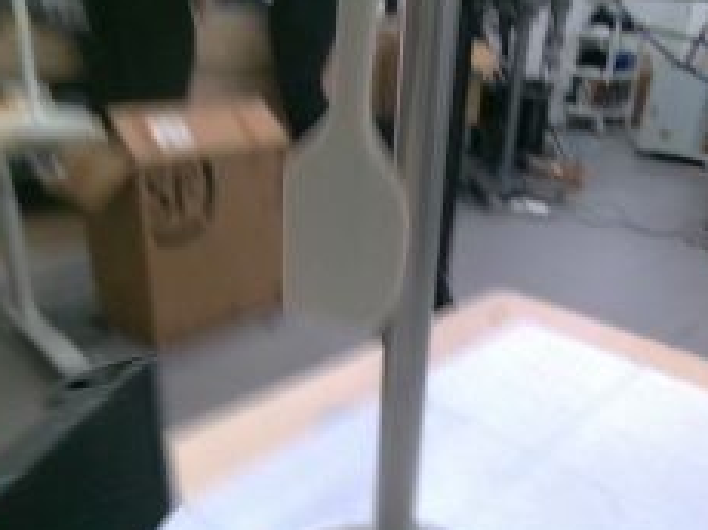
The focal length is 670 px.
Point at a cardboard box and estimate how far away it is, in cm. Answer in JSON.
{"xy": [186, 229], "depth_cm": 180.2}
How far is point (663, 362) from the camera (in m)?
0.659
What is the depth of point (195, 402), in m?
1.656
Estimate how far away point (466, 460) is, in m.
0.472
